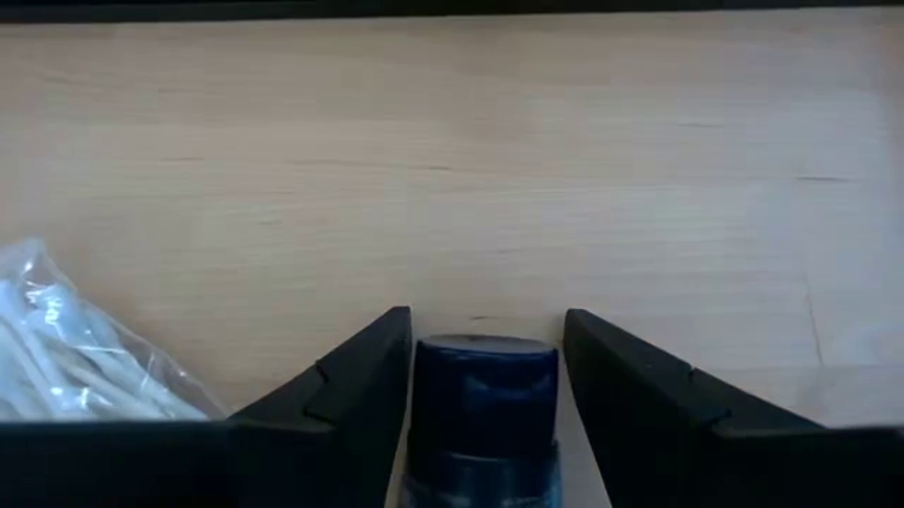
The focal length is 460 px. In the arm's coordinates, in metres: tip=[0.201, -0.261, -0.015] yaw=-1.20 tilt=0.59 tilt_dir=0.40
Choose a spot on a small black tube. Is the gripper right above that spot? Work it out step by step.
Small black tube: pixel (485, 409)
Where the gripper would land: (493, 330)
Error right in the picture ≈ -0.004 m
Error up in the picture ≈ -0.016 m
Picture right, in the arm's axes = (cos(yaw), sin(yaw)) = (cos(-1.20), sin(-1.20)) = (0.362, -0.932)
Picture up, in the arm's axes = (-sin(yaw), cos(yaw)) = (0.932, 0.362)
Move = error right × picture right + error up × picture up = -0.004 × (0.362, -0.932) + (-0.016) × (0.932, 0.362) = (-0.016, -0.002) m
Target = tip + move = (0.201, -0.261) + (-0.016, -0.002) = (0.185, -0.263) m
Length of the move = √((-0.016)² + (-0.002)²) = 0.016 m
Lined up (within 0.02 m)? 0.016 < 0.02, so yes
